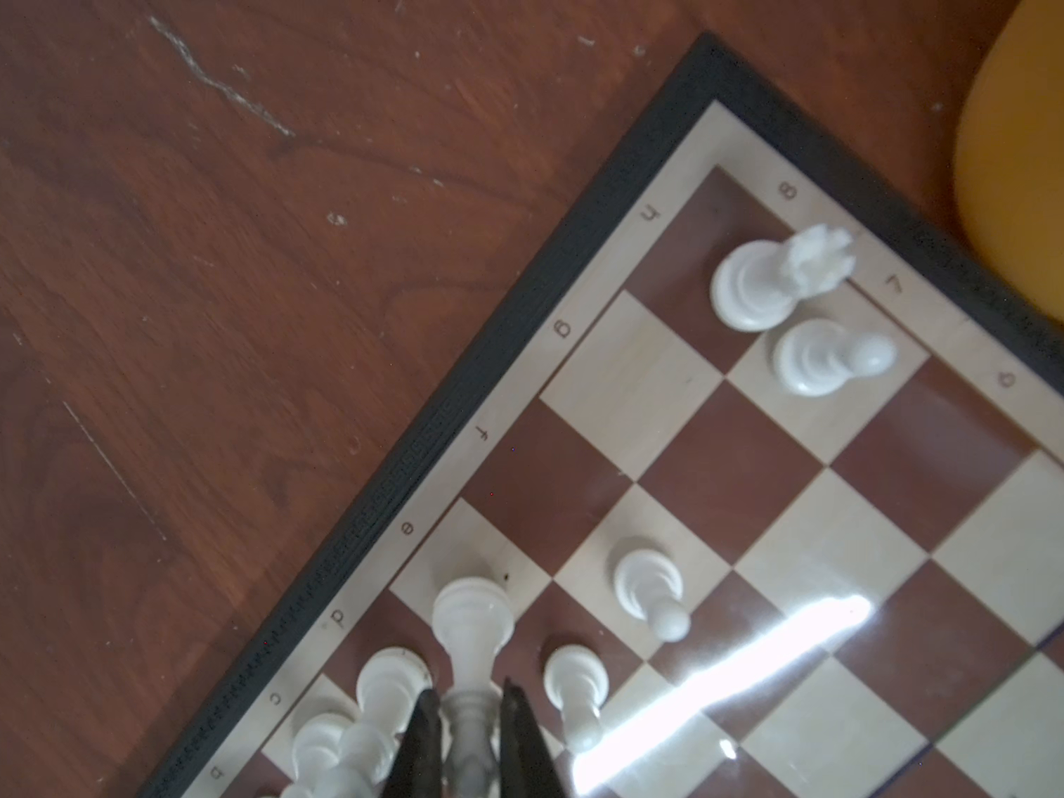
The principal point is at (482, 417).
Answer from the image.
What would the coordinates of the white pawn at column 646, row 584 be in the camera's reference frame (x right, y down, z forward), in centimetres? 4.1, 3.2, 11.2
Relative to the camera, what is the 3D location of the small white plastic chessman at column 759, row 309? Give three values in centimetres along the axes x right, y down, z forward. 6.4, -2.7, 10.6
